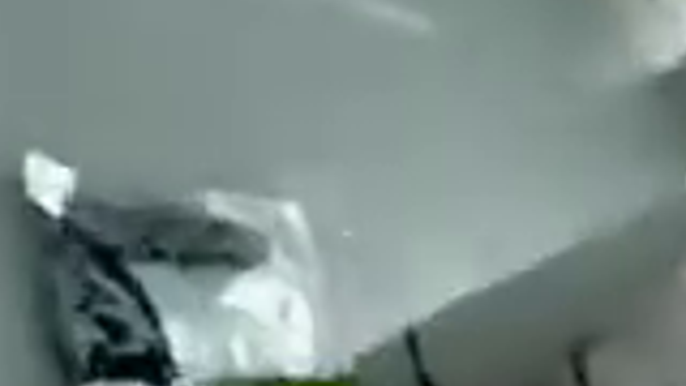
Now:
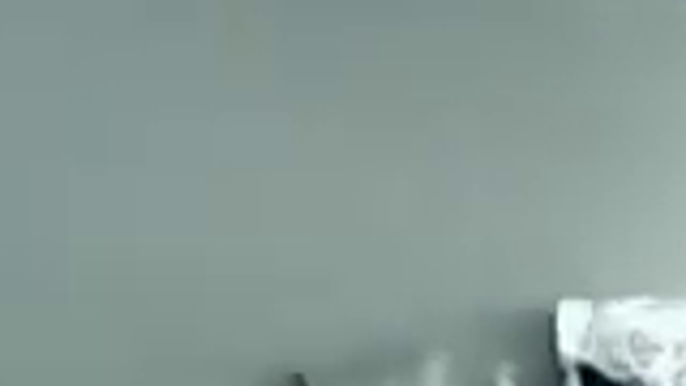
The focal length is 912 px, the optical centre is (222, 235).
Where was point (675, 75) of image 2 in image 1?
[214, 23]
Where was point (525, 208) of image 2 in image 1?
[10, 91]
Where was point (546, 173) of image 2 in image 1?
[39, 69]
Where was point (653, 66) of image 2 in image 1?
[187, 12]
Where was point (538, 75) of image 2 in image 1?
out of view
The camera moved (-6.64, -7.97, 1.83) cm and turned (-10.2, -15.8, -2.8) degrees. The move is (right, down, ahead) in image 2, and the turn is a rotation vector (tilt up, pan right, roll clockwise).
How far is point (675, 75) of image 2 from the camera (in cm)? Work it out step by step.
In image 1: (214, 23)
Lens distortion: too large to triangulate
Depth by eye ~ 28.7 cm
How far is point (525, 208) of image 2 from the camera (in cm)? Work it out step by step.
In image 1: (10, 91)
Lens distortion: too large to triangulate
Depth by eye ~ 22.8 cm
